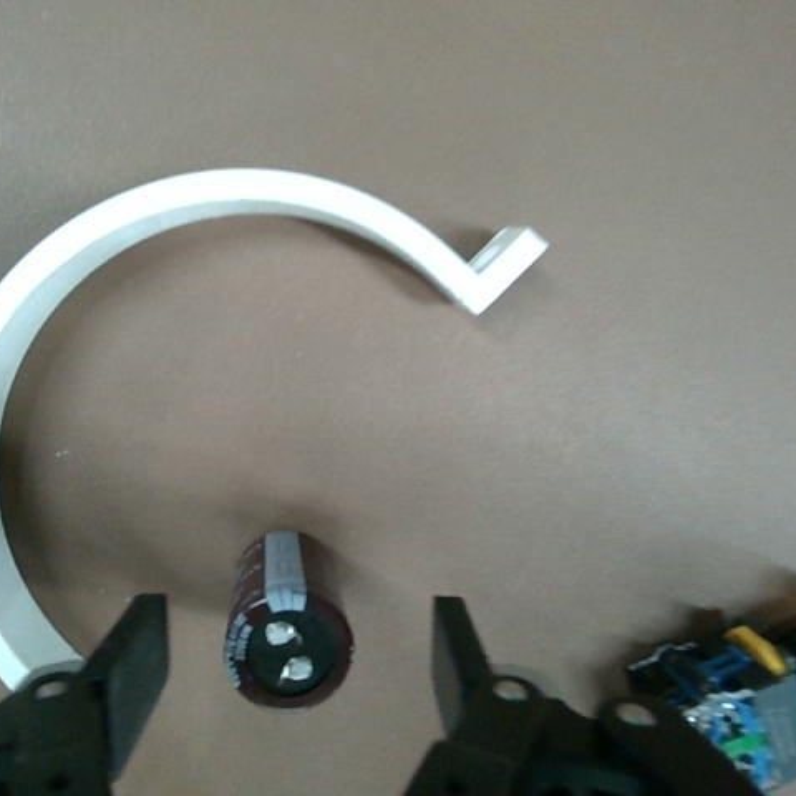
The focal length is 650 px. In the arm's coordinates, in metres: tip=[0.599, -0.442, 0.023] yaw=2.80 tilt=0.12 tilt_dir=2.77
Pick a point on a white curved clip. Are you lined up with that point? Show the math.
White curved clip: at (12, 322)
Where the gripper would land: (298, 648)
Error right in the picture ≈ -0.067 m
Error up in the picture ≈ 0.083 m
Picture right, in the arm's axes = (cos(yaw), sin(yaw)) = (cos(2.80), sin(2.80)) = (-0.942, 0.335)
Picture up, in the arm's axes = (-sin(yaw), cos(yaw)) = (-0.335, -0.942)
Move = error right × picture right + error up × picture up = -0.067 × (-0.942, 0.335) + 0.083 × (-0.335, -0.942) = (0.035, -0.101) m
Target = tip + move = (0.599, -0.442) + (0.035, -0.101) = (0.634, -0.543) m
Length of the move = √(0.035² + (-0.101)²) = 0.107 m
Lined up (within 0.02 m)? 0.107 ≥ 0.02, so no
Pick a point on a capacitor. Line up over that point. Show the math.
Capacitor: at (287, 624)
Where the gripper would land: (298, 648)
Error right in the picture ≈ -0.004 m
Error up in the picture ≈ 0.017 m
Picture right, in the arm's axes = (cos(yaw), sin(yaw)) = (cos(2.80), sin(2.80)) = (-0.942, 0.335)
Picture up, in the arm's axes = (-sin(yaw), cos(yaw)) = (-0.335, -0.942)
Move = error right × picture right + error up × picture up = -0.004 × (-0.942, 0.335) + 0.017 × (-0.335, -0.942) = (-0.002, -0.017) m
Target = tip + move = (0.599, -0.442) + (-0.002, -0.017) = (0.597, -0.459) m
Length of the move = √((-0.002)² + (-0.017)²) = 0.017 m
Lined up before moving (within 0.02 m)? 0.017 < 0.02, so yes
